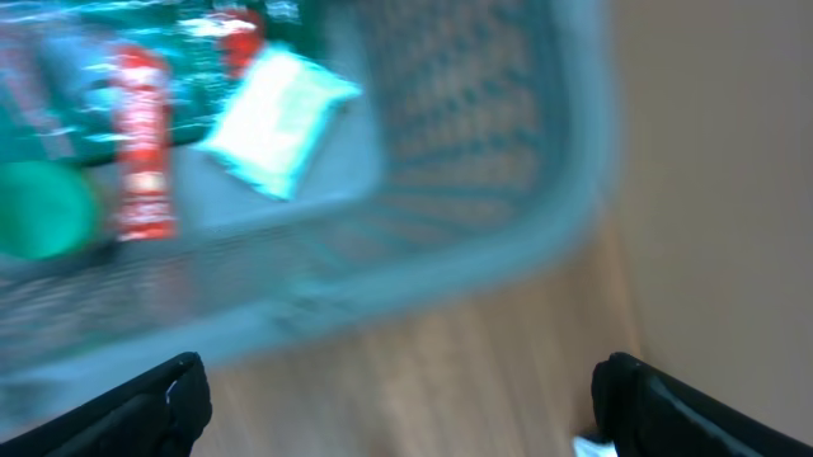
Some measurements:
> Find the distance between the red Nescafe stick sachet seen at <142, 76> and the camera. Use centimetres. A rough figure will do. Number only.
33
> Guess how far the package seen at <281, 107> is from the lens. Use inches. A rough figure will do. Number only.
14
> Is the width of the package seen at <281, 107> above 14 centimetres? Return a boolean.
False
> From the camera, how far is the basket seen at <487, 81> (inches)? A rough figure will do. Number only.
10
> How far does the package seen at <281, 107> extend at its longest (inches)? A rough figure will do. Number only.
5
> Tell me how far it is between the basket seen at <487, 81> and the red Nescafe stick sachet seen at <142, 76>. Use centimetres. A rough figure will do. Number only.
27
